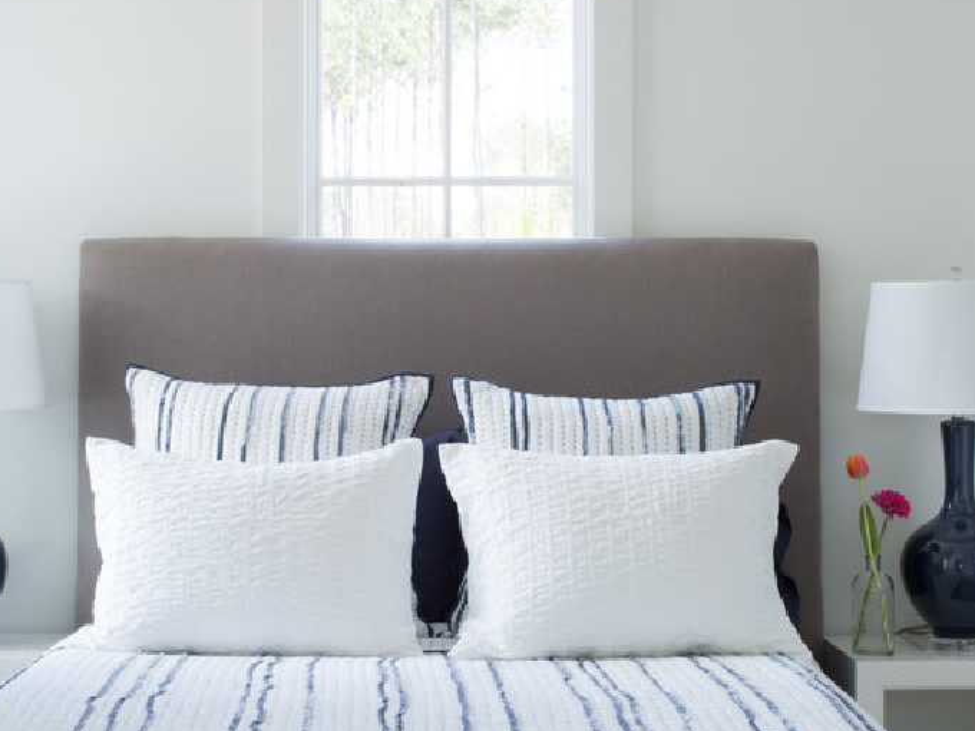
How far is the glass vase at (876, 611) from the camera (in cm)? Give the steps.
Opposite edges: (872, 569), (874, 651)
Real span ~ 18.2 cm
Span in pixels = sqrt((874 - 872)**2 + (651 - 569)**2) = 82 px
Focal length ~ 1670 px
Distance = focal length * real span / span in pixels = 1670 * 18.2 / 82 = 370.7 cm
